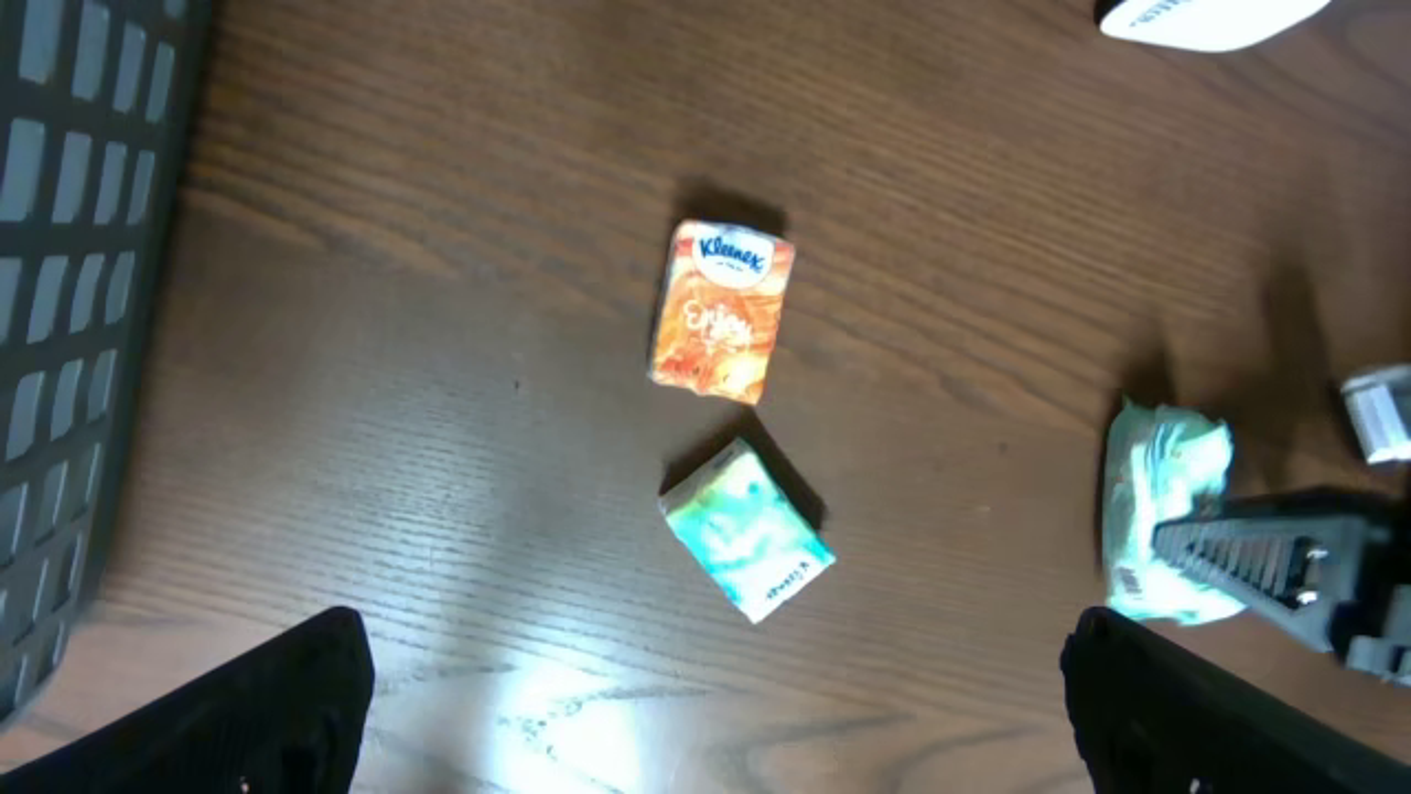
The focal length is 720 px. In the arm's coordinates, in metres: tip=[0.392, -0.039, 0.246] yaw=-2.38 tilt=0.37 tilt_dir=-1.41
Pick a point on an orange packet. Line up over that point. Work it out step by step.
Orange packet: pixel (733, 263)
Where the gripper would land: (597, 388)
Error right in the picture ≈ 0.057 m
Error up in the picture ≈ 0.058 m
Picture right, in the arm's axes = (cos(yaw), sin(yaw)) = (cos(-2.38), sin(-2.38)) = (-0.724, -0.690)
Picture up, in the arm's axes = (-sin(yaw), cos(yaw)) = (0.690, -0.724)
Move = error right × picture right + error up × picture up = 0.057 × (-0.724, -0.690) + 0.058 × (0.690, -0.724) = (-0.001, -0.081) m
Target = tip + move = (0.392, -0.039) + (-0.001, -0.081) = (0.391, -0.120) m
Length of the move = √((-0.001)² + (-0.081)²) = 0.081 m
Lined up before moving (within 0.02 m)? 0.081 ≥ 0.02, so no
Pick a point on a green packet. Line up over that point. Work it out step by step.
Green packet: pixel (752, 541)
Where the gripper would land: (597, 388)
Error right in the picture ≈ 0.068 m
Error up in the picture ≈ -0.069 m
Picture right, in the arm's axes = (cos(yaw), sin(yaw)) = (cos(-2.38), sin(-2.38)) = (-0.724, -0.690)
Picture up, in the arm's axes = (-sin(yaw), cos(yaw)) = (0.690, -0.724)
Move = error right × picture right + error up × picture up = 0.068 × (-0.724, -0.690) + (-0.069) × (0.690, -0.724) = (-0.097, 0.003) m
Target = tip + move = (0.392, -0.039) + (-0.097, 0.003) = (0.295, -0.036) m
Length of the move = √((-0.097)² + 0.003²) = 0.097 m
Lined up before moving (within 0.02 m)? 0.097 ≥ 0.02, so no
